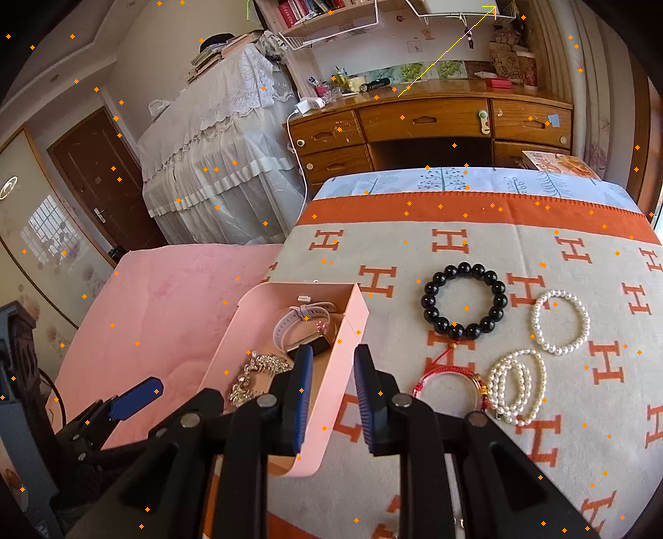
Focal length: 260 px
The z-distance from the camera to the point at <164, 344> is 567 millimetres.
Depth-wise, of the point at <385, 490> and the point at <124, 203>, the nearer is the point at <385, 490>.
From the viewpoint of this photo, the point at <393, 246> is 311 millimetres away.
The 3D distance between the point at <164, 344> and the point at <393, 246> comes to 627 millimetres.
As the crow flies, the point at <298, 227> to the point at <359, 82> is 1099 millimetres.
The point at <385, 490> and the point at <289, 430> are 147 millimetres apart.
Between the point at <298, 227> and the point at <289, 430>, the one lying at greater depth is the point at <298, 227>.
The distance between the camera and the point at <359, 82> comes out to 970 millimetres.
